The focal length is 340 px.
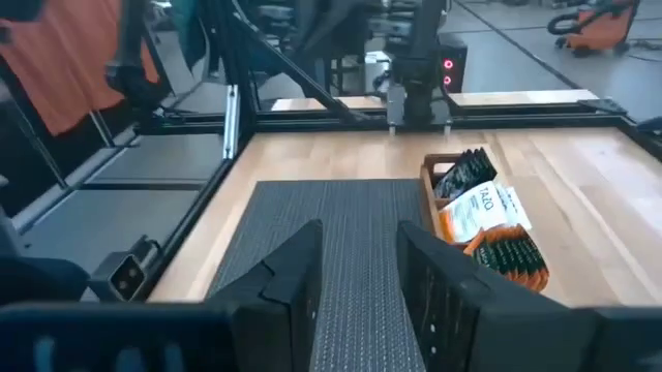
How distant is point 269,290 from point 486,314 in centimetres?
3.8

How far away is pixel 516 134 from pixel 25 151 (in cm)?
267.9

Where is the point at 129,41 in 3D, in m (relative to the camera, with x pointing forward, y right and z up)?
(0.700, -0.420, 0.303)

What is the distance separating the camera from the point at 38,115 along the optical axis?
2.19 metres

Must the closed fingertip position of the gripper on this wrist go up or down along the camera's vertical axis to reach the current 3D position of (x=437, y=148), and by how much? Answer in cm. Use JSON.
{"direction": "up", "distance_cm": 8.8}

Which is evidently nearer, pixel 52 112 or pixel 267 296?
pixel 267 296

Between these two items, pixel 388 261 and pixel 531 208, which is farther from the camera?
pixel 531 208

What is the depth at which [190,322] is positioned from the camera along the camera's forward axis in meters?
0.03

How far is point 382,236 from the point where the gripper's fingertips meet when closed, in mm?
342

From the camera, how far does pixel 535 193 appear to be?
48.9cm

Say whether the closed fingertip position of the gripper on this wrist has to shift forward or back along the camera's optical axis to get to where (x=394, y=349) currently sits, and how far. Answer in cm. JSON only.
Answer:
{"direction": "forward", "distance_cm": 20.5}

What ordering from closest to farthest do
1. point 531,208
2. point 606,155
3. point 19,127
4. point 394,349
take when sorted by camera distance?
point 394,349, point 531,208, point 606,155, point 19,127

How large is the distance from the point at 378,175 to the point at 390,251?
0.580ft

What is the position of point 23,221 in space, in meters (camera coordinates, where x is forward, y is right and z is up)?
(1.870, -1.723, -0.200)

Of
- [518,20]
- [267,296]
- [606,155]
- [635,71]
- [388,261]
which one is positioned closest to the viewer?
[267,296]

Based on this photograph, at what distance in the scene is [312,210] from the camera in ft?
1.64

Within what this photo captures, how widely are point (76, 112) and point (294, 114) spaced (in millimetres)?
2502

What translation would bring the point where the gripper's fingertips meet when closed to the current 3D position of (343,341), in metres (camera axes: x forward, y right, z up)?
(0.216, 0.003, -0.132)

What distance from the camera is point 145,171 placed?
7.354ft

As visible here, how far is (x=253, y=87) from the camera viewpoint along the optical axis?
2.283ft

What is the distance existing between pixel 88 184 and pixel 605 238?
2.60 metres

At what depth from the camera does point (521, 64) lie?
309.8 cm

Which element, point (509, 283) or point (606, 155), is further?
point (606, 155)

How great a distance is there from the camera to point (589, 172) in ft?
1.70

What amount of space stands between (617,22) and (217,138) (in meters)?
4.04

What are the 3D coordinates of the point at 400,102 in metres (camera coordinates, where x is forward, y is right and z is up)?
(0.671, 0.141, 0.166)

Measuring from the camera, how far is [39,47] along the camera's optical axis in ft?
7.13
